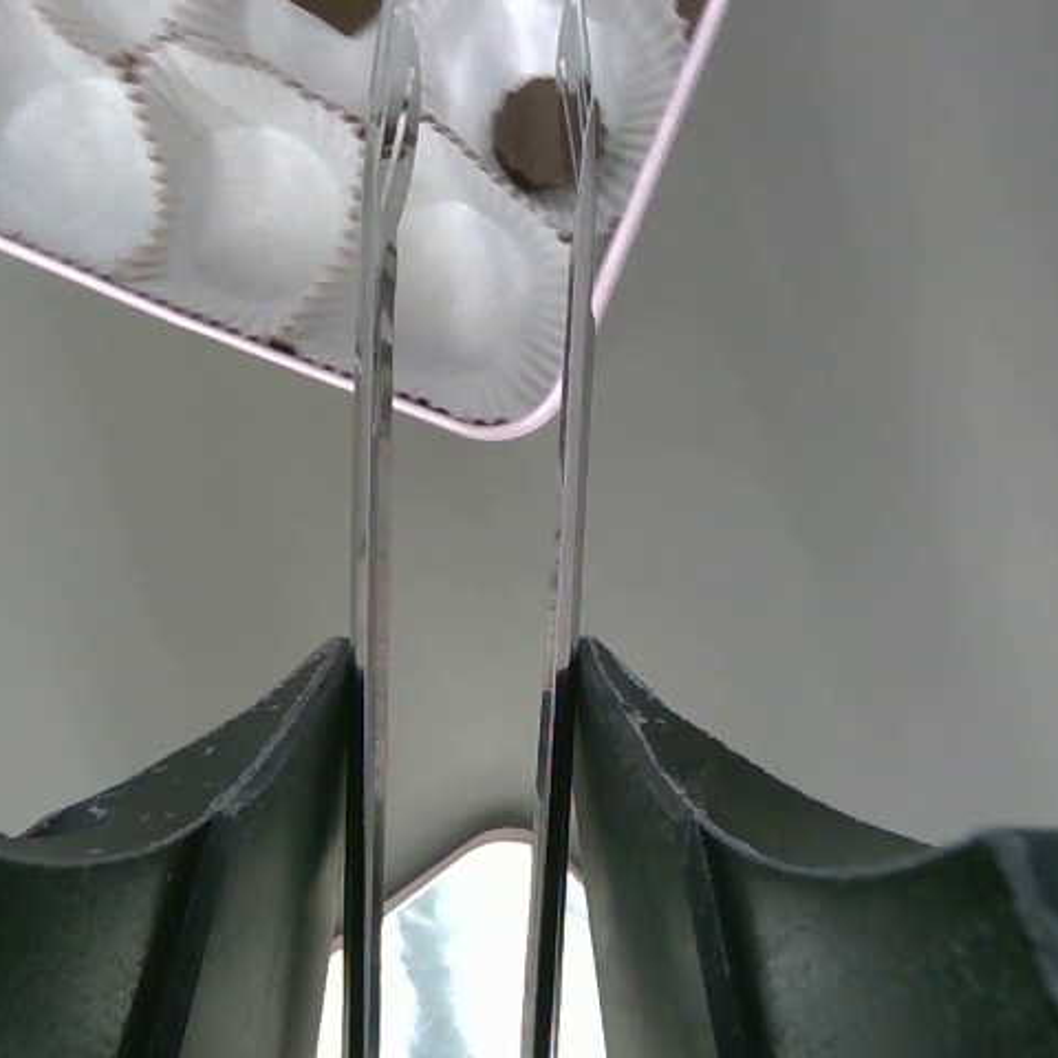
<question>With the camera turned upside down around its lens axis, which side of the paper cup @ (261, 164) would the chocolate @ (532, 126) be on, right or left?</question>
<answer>left</answer>
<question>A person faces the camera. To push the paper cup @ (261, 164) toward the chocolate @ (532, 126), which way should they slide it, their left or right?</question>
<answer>left</answer>
